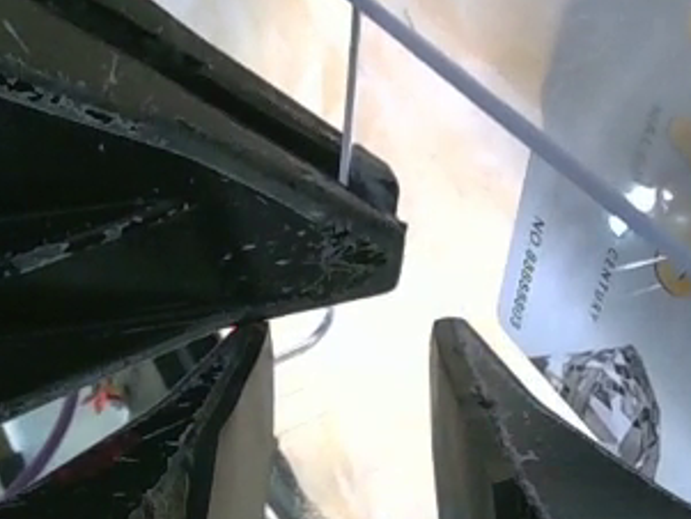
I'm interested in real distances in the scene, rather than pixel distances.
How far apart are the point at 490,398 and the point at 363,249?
1.44 inches

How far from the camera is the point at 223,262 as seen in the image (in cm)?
13.4

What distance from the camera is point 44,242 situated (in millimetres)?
120

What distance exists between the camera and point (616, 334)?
0.525 feet

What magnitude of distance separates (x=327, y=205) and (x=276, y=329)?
171 mm

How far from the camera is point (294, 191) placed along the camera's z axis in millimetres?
126

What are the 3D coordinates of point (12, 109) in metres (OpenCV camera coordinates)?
(-0.036, -0.017, 0.109)

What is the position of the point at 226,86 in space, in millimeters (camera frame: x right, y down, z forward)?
(-15, -22, 127)

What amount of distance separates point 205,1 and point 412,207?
3.61 inches

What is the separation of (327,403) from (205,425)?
187 mm

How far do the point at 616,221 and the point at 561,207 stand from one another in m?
0.015

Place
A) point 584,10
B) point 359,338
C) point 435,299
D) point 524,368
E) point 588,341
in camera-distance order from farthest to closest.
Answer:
point 359,338 > point 435,299 > point 524,368 > point 588,341 > point 584,10

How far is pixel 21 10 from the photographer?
10.3 cm

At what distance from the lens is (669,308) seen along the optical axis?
0.145 meters

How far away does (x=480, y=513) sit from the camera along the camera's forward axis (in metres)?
0.082

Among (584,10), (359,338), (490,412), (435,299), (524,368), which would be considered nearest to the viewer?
(490,412)

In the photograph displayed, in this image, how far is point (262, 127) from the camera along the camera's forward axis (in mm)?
131

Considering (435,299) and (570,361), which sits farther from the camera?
(435,299)

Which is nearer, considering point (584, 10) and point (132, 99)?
point (132, 99)

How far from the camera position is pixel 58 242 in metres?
0.120

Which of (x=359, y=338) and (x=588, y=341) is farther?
(x=359, y=338)

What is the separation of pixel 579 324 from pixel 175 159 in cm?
8.1

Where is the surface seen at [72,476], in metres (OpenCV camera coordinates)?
(-0.024, 0.019, 0.089)
